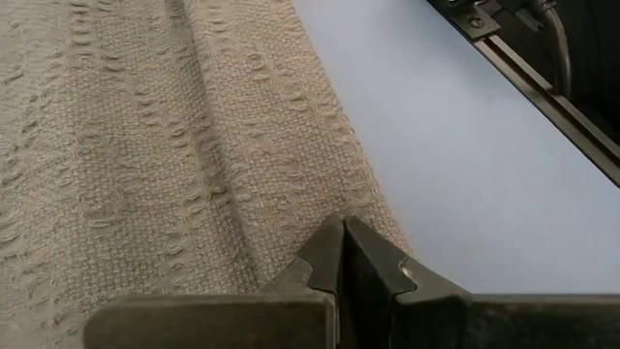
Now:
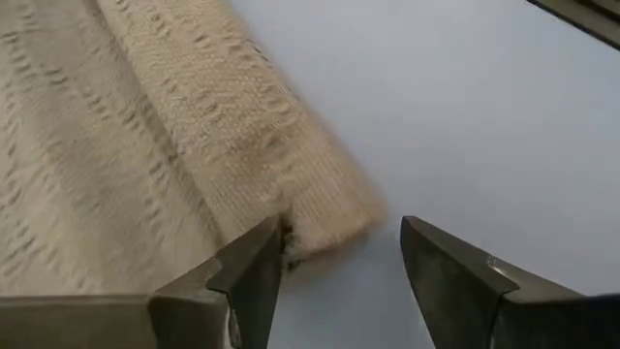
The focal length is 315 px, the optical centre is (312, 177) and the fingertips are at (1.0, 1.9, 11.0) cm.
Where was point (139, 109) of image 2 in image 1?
[192, 129]
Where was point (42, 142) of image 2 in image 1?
[74, 130]
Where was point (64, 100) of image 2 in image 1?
[113, 91]
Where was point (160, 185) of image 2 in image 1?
[193, 221]
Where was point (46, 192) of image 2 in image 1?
[57, 189]
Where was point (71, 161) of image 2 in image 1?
[99, 161]
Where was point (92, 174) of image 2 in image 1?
[119, 183]
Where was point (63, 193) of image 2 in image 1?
[78, 197]
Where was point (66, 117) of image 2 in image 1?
[109, 110]
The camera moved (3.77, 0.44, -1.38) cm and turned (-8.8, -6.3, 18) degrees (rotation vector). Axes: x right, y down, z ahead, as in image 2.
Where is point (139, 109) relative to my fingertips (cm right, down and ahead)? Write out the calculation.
Match in image 1: (192, 129)
Lens distortion: small
Corrected for the turn = (192, 129) rotated by (8.8, 6.3, -18) degrees = (211, 116)
Parallax in x = 211 − 139 = 72 px
Pixels from centre = 211 − 312 = -101 px
Depth = (focal length × move right − pixels from centre × move ahead) / parallax = (315 × 3.77 − (-101) × (-1.38)) / 72 = (1187.55 − 139.38) / 72 = 1048.17 / 72 = 14.6 cm
Right of the camera = (x − centre x) × depth / focal length = (139 − 312) × 14.6 / 315 = -8.0 cm
Down from the camera = (y − centre y) × depth / focal length = (109 − 177) × 14.6 / 315 = -3.2 cm
From the fingertips = (right, down, depth) − fingertips = (-8.0, -3.2, 14.6) − (1.0, 1.9, 11.0) = (-9.0, -5.1, 3.6) cm
Between the fingers? no
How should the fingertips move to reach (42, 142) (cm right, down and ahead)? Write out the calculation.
Match in image 1: (74, 130)
Lens distortion: small
Corrected for the turn = (74, 130) rotated by (8.8, 6.3, -18) degrees = (111, 153)
Parallax in x = 111 − 42 = 69 px
Pixels from centre = 111 − 312 = -201 px
Depth = (focal length × move right − pixels from centre × move ahead) / parallax = (315 × 3.77 − (-201) × (-1.38)) / 69 = (1187.55 − 277.38) / 69 = 910.17 / 69 = 13.2 cm
Right of the camera ≈ -11.5 cm
Down from the camera ≈ -1.5 cm
From the fingertips = (right, down, depth) − fingertips = (-11.5, -1.5, 13.2) − (1.0, 1.9, 11.0) = (-12.5, -3.4, 2.2) cm
Between the fingers? no
